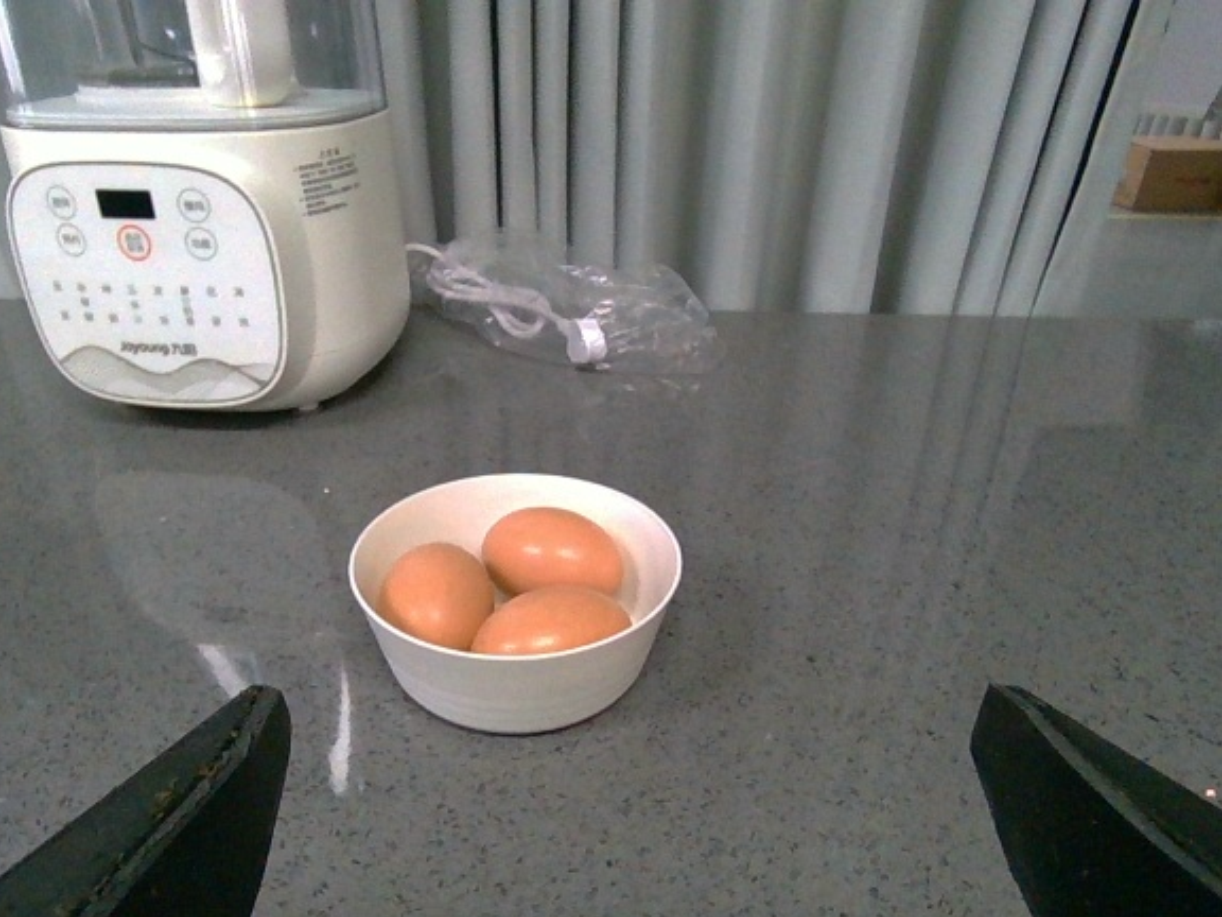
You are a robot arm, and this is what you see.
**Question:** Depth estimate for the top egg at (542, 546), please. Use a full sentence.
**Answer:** From where the picture was taken, the top egg at (542, 546) is about 32.7 centimetres away.

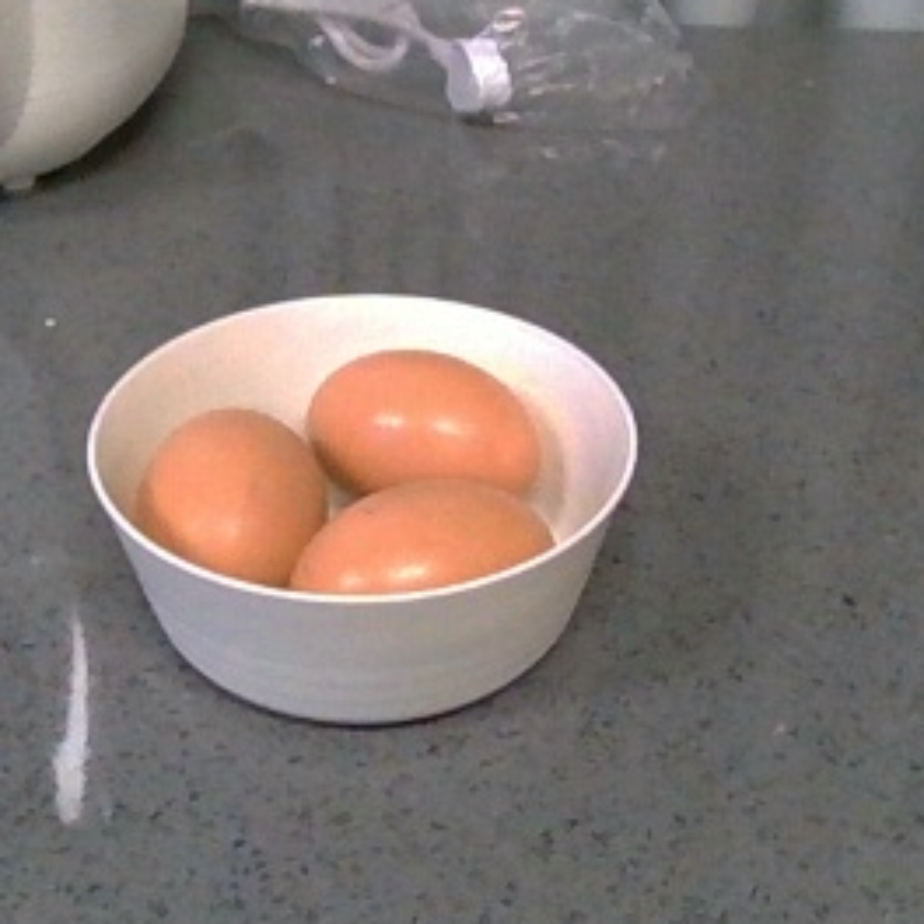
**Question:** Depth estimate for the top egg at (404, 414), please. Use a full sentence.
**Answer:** From where the picture was taken, the top egg at (404, 414) is about 32.6 centimetres away.

